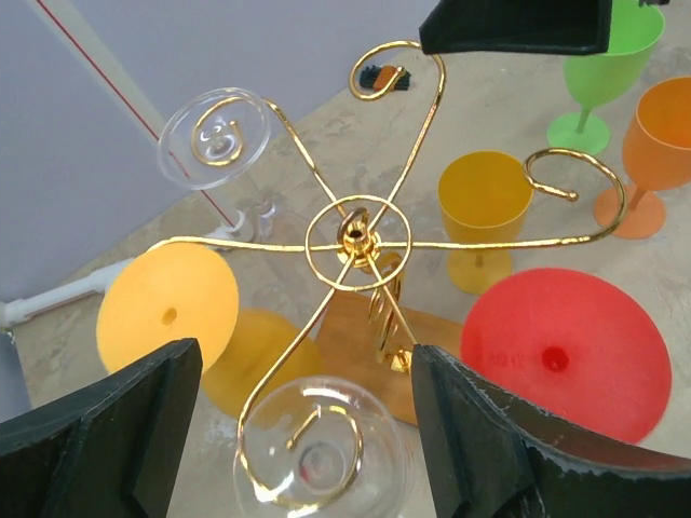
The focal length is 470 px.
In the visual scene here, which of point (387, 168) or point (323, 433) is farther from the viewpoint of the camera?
point (387, 168)

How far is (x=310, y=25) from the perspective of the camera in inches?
24.66

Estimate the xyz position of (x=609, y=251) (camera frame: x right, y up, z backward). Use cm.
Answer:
(30.2, 0.8, -54.0)

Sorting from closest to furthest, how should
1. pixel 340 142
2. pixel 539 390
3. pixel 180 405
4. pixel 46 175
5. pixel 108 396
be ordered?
1. pixel 108 396
2. pixel 180 405
3. pixel 539 390
4. pixel 46 175
5. pixel 340 142

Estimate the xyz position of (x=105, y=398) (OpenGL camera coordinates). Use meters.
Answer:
(-0.046, -0.027, -0.086)

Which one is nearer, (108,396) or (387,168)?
(108,396)

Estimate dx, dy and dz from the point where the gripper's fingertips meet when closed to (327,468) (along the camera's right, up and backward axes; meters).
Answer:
(0.006, -0.058, -0.036)

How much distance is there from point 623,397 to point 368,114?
597 mm

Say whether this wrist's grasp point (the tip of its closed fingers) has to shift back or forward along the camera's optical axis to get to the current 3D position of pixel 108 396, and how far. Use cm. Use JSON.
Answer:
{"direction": "back", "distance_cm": 6.0}

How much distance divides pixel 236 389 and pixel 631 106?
62.1 centimetres

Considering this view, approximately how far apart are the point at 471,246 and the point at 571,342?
0.842 ft

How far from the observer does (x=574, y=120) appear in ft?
2.03

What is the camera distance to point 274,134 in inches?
28.44

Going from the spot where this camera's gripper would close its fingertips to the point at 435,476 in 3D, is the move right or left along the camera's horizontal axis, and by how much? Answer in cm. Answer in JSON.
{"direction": "right", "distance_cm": 3.5}

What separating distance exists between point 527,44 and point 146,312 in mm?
210

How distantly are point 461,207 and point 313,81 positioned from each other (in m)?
0.35

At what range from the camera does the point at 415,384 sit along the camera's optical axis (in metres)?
0.14

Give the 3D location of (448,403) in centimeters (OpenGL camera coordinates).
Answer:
(2.2, -3.1, -10.0)

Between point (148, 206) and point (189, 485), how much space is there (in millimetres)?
392

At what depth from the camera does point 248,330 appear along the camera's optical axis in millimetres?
286

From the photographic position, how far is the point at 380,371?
51.1 centimetres

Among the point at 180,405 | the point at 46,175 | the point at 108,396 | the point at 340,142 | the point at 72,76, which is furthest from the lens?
the point at 340,142

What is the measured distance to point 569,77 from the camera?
20.24 inches

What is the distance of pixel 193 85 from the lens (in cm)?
59.2

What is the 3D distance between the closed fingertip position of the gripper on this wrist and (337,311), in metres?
0.41

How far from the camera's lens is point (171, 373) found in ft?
0.38

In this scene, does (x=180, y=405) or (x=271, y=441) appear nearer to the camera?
(x=180, y=405)
